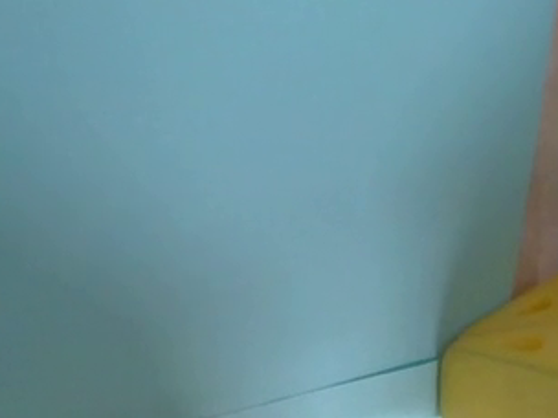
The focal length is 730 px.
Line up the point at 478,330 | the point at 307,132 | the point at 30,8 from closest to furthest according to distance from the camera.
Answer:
1. the point at 30,8
2. the point at 307,132
3. the point at 478,330

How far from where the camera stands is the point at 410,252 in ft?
0.34

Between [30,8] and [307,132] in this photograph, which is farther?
[307,132]

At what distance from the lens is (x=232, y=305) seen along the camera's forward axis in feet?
0.28

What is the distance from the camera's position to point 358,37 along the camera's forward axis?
9.1 centimetres

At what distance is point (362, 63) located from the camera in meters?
0.09

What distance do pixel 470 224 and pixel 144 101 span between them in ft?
0.18

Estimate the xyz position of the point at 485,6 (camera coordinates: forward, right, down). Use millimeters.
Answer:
(103, 27, -27)

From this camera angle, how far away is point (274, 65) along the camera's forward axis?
0.275 feet

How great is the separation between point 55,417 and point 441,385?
6.1cm

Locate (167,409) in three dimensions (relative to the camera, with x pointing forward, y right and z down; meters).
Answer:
(0.082, -0.013, 0.023)

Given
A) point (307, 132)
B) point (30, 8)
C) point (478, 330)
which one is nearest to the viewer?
point (30, 8)

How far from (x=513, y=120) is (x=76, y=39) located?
2.65 inches

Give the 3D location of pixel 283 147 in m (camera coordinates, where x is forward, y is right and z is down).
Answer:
(0.086, 0.000, -0.007)

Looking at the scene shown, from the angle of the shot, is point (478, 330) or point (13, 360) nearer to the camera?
point (13, 360)

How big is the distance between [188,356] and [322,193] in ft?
0.09

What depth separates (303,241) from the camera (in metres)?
0.09

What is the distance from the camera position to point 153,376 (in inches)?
3.16

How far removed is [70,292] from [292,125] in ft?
0.11

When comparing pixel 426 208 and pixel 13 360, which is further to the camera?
pixel 426 208

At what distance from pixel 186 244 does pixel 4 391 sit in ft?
0.08

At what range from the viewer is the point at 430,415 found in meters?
0.11

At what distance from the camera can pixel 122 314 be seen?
7.7cm
